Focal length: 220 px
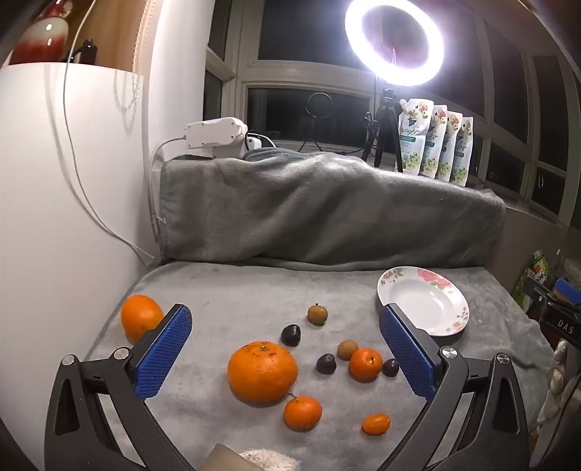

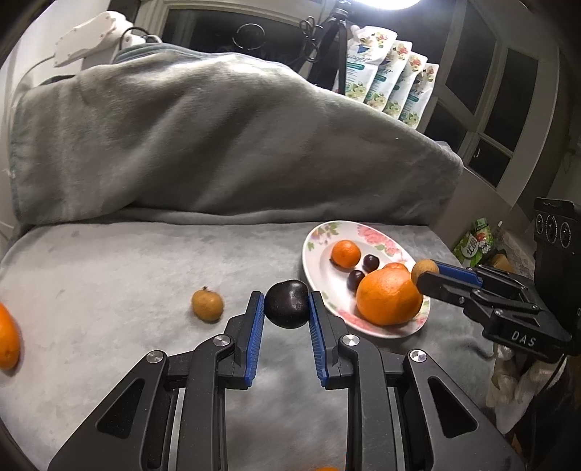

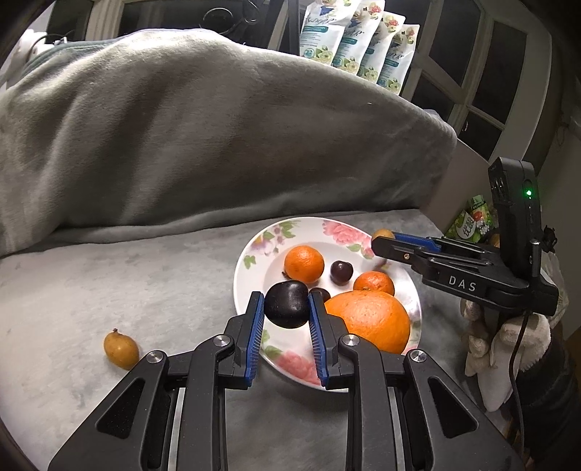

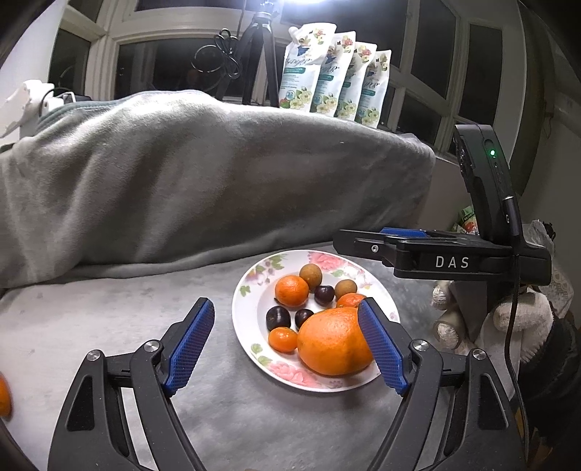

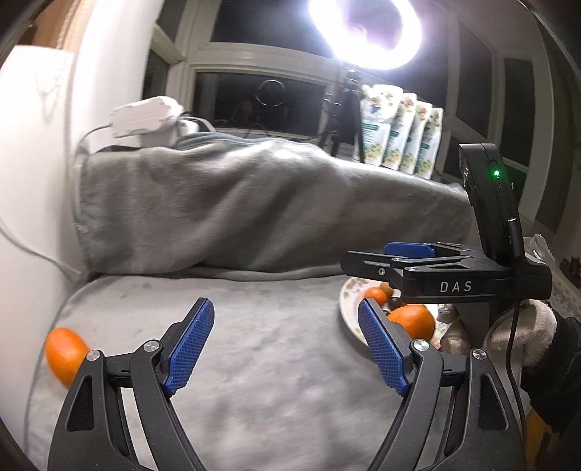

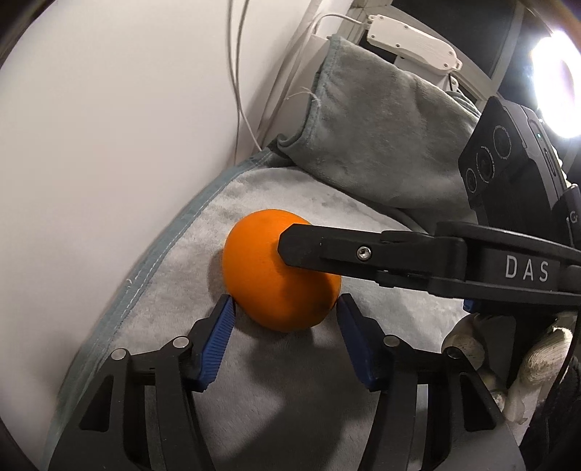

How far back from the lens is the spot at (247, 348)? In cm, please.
11.4 centimetres
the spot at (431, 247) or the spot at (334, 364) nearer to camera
the spot at (431, 247)
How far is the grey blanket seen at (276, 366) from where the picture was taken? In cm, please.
11.2 centimetres
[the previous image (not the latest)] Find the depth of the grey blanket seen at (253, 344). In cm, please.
24.8 centimetres
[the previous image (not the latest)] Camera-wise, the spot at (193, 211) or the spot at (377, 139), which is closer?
the spot at (193, 211)
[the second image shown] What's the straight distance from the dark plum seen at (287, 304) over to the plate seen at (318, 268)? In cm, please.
14.4 centimetres
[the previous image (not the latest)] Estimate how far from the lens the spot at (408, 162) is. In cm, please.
52.6 centimetres
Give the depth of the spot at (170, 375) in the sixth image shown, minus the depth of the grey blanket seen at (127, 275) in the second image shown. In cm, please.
-12.9 centimetres
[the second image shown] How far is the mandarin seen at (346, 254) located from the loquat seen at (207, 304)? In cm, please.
16.6 centimetres
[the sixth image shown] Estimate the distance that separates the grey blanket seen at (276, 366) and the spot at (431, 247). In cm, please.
10.1 centimetres
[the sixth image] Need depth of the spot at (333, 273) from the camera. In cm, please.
8.5 centimetres
